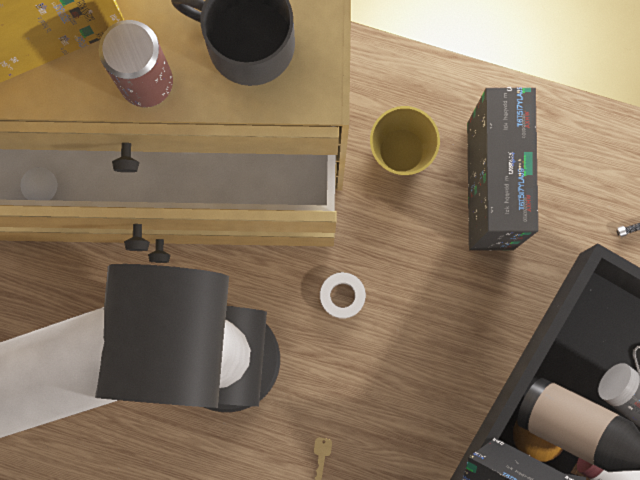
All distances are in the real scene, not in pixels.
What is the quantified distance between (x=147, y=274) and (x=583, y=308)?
0.822 metres

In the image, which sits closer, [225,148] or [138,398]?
[138,398]

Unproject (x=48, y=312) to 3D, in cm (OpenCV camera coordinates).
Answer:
(-34.1, 9.1, 181.8)

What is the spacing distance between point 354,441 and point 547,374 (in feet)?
0.837

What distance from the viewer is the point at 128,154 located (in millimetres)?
1451

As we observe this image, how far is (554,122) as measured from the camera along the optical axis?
72.61 inches

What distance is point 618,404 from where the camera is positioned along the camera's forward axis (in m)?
1.706

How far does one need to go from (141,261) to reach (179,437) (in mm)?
226

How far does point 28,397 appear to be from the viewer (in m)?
1.187

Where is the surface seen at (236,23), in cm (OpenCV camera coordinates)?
(-8.1, -21.1, 140.8)

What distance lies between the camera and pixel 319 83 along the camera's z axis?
1.405m

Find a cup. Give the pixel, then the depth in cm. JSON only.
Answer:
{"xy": [404, 140], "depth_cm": 183.8}

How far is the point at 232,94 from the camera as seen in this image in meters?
1.404

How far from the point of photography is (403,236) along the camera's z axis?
1828 millimetres

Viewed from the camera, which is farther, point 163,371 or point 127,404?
point 127,404

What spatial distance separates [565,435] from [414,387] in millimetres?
225

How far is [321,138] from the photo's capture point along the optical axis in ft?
4.627

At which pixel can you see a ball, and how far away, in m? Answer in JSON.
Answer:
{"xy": [38, 184], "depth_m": 1.569}

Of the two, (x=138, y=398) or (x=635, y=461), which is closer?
(x=138, y=398)
